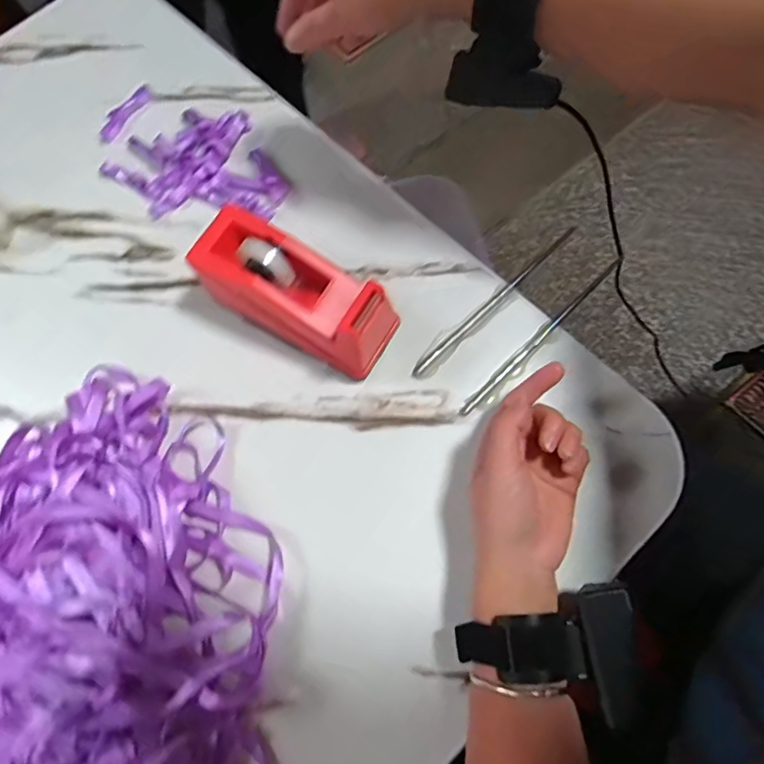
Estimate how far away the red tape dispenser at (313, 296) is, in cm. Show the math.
Endpoints: (199, 237), (388, 344)
True size ≈ 16.4 cm
Apparent size = √((388 − 199)² + (344 − 237)²) = 217 px
Focal length ≈ 540 px
Depth = focal length × true size / apparent size = 540 × 16.4 / 217 = 40.8 cm
